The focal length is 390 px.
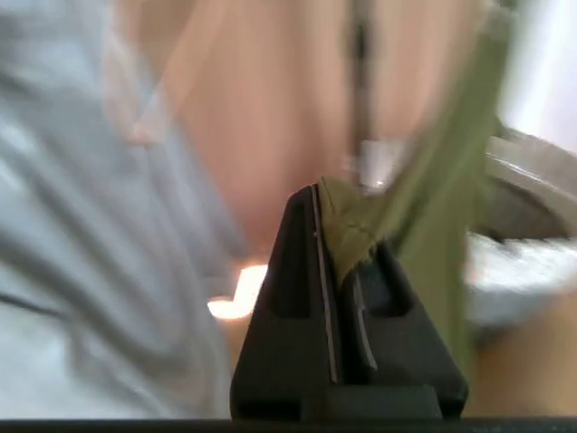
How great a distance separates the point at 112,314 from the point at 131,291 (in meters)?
0.04

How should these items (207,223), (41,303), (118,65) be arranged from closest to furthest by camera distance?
1. (41,303)
2. (118,65)
3. (207,223)

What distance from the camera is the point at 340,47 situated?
0.82 metres

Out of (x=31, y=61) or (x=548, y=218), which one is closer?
(x=31, y=61)

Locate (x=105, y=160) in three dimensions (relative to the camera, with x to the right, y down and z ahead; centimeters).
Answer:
(-17.7, -5.4, 38.2)

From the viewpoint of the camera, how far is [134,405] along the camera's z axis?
393 mm

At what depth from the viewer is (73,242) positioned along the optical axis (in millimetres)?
336

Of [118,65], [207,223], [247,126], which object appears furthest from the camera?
[247,126]

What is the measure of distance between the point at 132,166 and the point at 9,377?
23.1 centimetres

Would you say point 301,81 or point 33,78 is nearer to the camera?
point 33,78

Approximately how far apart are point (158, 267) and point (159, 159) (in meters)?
0.13

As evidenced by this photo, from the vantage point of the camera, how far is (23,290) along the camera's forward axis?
0.28 m

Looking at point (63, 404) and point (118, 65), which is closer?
point (63, 404)

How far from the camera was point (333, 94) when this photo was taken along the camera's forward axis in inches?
34.61

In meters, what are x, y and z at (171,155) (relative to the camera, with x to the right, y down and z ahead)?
(-0.150, -0.078, 0.504)

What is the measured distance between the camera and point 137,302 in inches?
16.90

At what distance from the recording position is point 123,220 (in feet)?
1.35

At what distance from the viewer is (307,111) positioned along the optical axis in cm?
87.3

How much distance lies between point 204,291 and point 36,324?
342mm

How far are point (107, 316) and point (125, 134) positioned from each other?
0.18 m

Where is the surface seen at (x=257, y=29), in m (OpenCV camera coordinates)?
(-0.055, -0.338, 0.708)

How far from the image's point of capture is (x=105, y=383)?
1.147ft

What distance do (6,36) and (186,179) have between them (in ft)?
0.94
